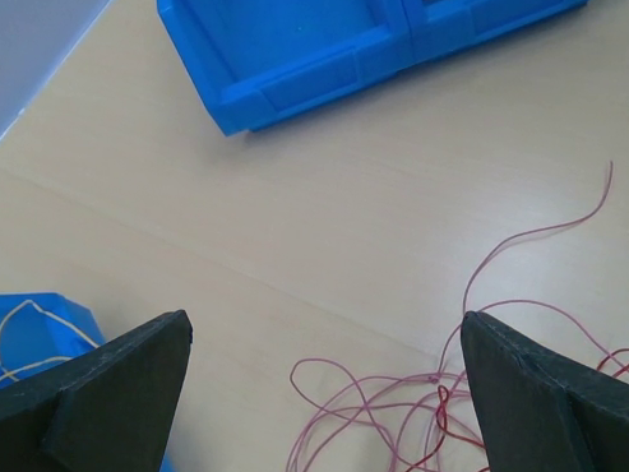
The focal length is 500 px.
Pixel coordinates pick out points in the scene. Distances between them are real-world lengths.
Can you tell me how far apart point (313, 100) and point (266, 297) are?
5.92 inches

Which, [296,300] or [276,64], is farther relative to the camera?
[276,64]

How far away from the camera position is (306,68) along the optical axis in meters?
0.353

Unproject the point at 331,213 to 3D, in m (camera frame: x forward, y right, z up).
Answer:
(0.353, 0.012, 0.015)

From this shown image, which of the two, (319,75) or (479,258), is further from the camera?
(319,75)

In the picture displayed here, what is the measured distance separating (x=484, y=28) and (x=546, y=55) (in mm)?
52

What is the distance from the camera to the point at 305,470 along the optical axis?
0.906ft

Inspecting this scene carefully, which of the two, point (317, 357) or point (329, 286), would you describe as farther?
point (329, 286)

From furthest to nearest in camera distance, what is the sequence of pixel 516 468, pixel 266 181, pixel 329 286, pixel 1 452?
pixel 266 181 > pixel 329 286 > pixel 516 468 > pixel 1 452

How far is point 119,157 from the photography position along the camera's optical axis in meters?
0.450

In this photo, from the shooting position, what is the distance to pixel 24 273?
0.419 metres

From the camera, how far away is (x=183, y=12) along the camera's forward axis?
13.85 inches

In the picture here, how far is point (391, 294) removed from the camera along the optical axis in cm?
31.1

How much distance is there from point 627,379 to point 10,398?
273 millimetres

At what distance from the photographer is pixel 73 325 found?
30.6 centimetres

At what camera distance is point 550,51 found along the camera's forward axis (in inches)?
14.17

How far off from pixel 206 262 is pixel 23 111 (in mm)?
307

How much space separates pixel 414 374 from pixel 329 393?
51 mm

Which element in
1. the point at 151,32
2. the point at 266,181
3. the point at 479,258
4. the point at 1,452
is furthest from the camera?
the point at 151,32

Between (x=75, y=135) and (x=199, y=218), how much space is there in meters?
0.184

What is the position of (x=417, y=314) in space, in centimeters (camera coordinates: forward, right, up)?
(29.9, 6.3, -4.8)

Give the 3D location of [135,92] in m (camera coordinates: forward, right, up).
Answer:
(0.486, -0.167, 0.134)

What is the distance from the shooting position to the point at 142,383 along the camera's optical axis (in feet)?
0.388
